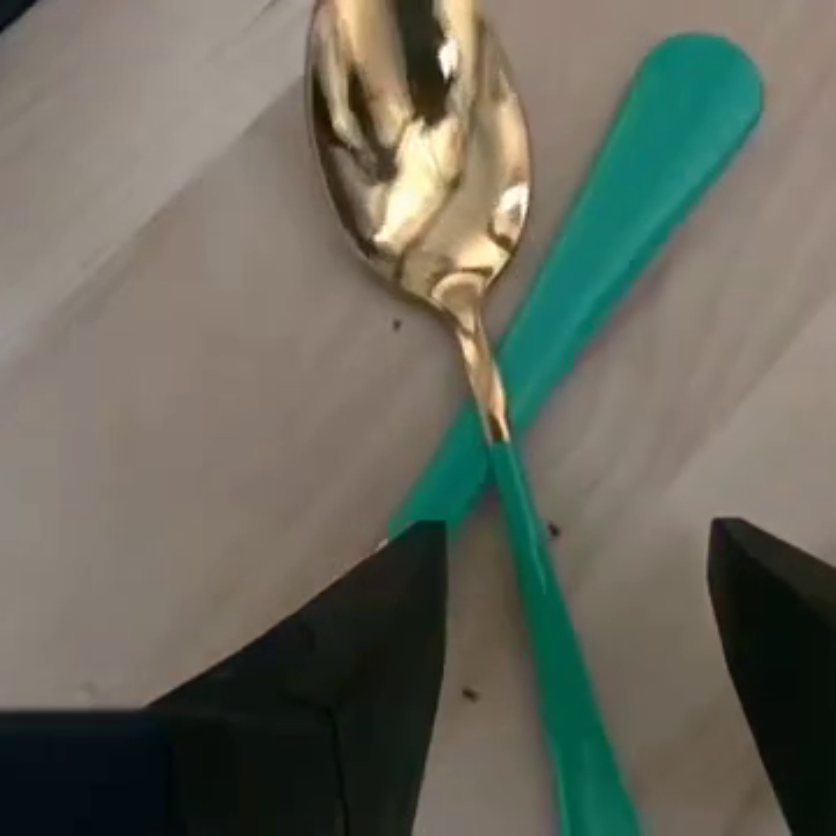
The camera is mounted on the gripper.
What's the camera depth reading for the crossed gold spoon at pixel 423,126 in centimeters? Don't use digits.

eleven centimetres

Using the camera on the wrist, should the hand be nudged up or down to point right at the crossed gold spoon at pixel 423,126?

up

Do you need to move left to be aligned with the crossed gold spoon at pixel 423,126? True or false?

true

